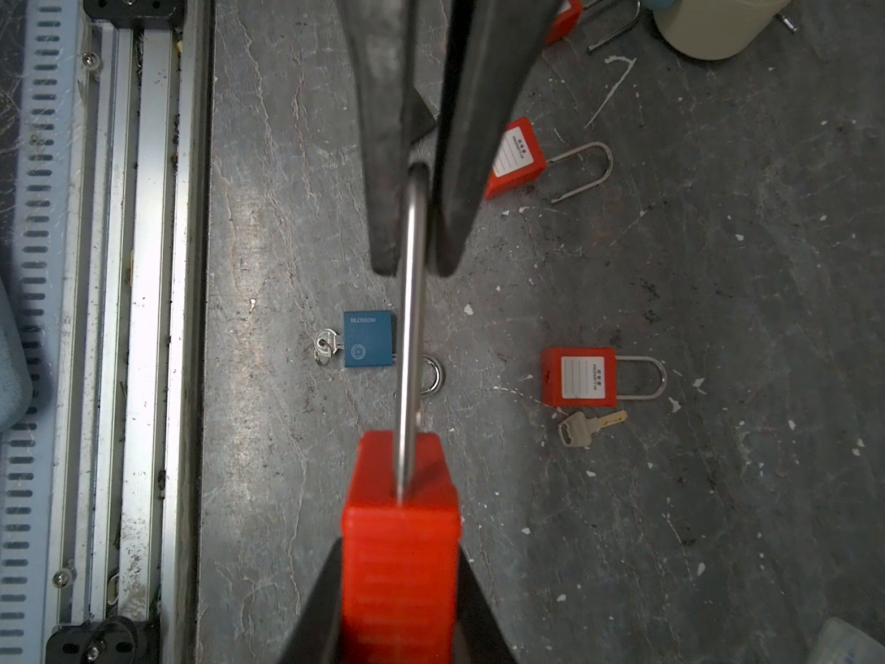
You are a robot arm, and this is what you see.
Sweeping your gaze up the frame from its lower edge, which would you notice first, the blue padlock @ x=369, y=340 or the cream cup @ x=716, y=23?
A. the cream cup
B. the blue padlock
B.
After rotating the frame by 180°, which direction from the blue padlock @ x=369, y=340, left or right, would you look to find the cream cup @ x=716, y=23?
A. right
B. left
B.
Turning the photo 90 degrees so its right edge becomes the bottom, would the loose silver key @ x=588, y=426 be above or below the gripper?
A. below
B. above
A.
